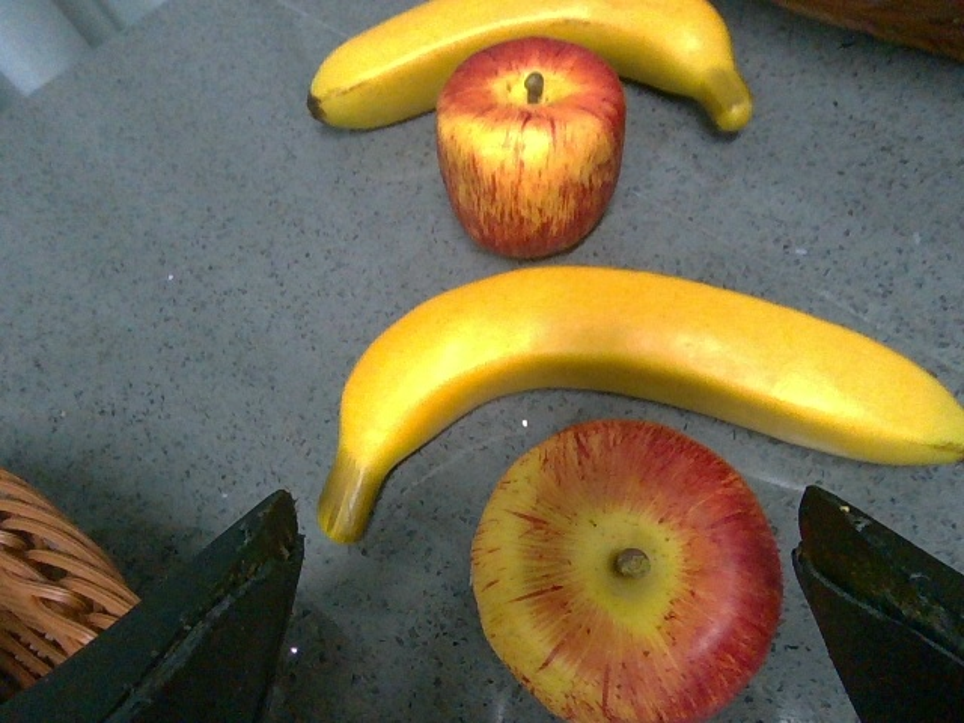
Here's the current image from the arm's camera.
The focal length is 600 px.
**In the image, to move the woven basket at (65, 594) to the yellow banana at (383, 79), is the direction down or up?**
Up.

**In the frame, is the woven basket at (65, 594) to the right or to the left of the yellow banana at (383, 79)?**
Left.

**Looking at the woven basket at (65, 594), would the yellow banana at (383, 79) have to come closer to the camera or go farther from it to end up there?**
Closer.

